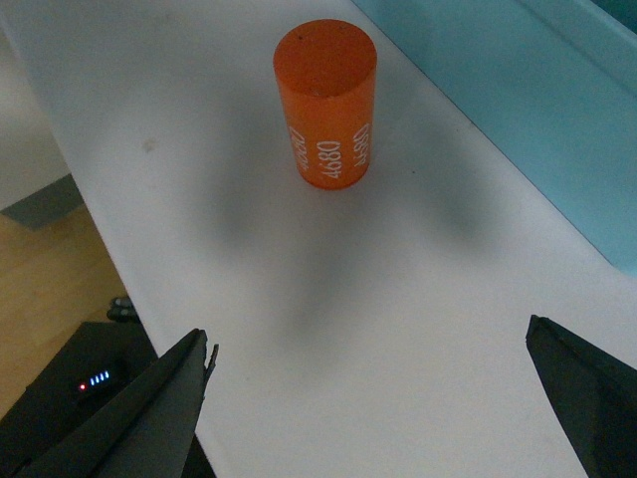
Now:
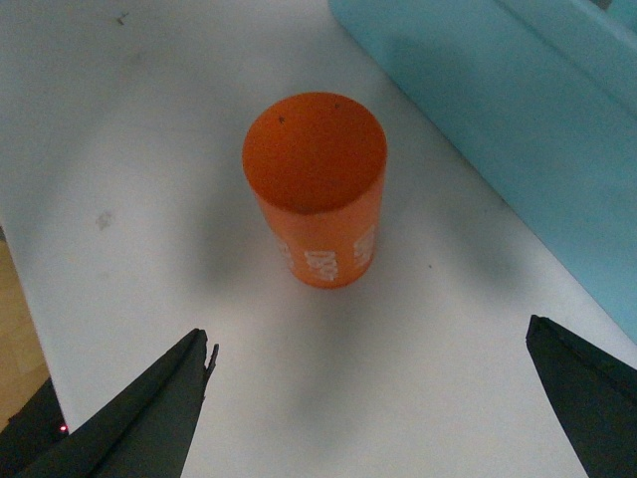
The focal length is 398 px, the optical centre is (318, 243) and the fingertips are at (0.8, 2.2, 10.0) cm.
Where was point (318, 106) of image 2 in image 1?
[328, 28]
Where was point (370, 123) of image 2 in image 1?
[364, 39]
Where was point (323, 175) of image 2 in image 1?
[330, 70]
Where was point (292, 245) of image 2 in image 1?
[307, 135]
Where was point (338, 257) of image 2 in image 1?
[342, 149]
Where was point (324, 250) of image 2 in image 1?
[332, 140]
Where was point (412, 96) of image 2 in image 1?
[396, 41]
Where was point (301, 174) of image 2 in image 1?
[315, 73]
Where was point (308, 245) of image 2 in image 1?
[319, 134]
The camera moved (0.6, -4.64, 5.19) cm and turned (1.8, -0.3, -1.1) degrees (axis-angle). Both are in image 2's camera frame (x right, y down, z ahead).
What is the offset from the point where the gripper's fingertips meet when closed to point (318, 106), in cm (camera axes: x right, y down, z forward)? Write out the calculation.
Match in image 1: (328, 28)
Lens distortion: small
With the camera's turn undone = (328, 28) rotated by (-1.8, 0.3, 1.1) degrees = (334, 44)
Parallax in y = 44 - 106 = -62 px
Pixels from centre = 44 - 243 = -199 px
Depth = (focal length * move down - pixels from centre * move ahead) / parallax = (398 * (-4.64) - (-199) * 5.19) / (-62) = (-1846.72 - (-1032.81)) / (-62) = -813.91 / (-62) = 13.1 cm
Right of the camera = (x - centre x) * depth / focal length = (318 - 318) * 13.1 / 398 = 0.0 cm
Down from the camera = (y - centre y) * depth / focal length = (106 - 243) * 13.1 / 398 = -4.5 cm
Offset = (right, down, depth) - fingertips = (0.0, -4.5, 13.1) - (0.8, 2.2, 10.0) = (-0.8, -6.7, 3.1) cm
If I closed now, would that point be between the fingertips? no
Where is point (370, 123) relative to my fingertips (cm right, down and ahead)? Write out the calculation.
Match in image 1: (364, 39)
Lens distortion: small
With the camera's turn undone = (364, 39) rotated by (-1.8, 0.3, 1.1) degrees = (369, 55)
Parallax in y = 55 - 123 = -68 px
Pixels from centre = 55 - 243 = -188 px
Depth = (focal length * move down - pixels from centre * move ahead) / parallax = (398 * (-4.64) - (-188) * 5.19) / (-68) = (-1846.72 - (-975.72)) / (-68) = -871 / (-68) = 12.8 cm
Right of the camera = (x - centre x) * depth / focal length = (370 - 318) * 12.8 / 398 = 1.7 cm
Down from the camera = (y - centre y) * depth / focal length = (123 - 243) * 12.8 / 398 = -3.9 cm
Offset = (right, down, depth) - fingertips = (1.7, -3.9, 12.8) - (0.8, 2.2, 10.0) = (0.9, -6.1, 2.8) cm
If I closed now, would that point be between the fingertips? no
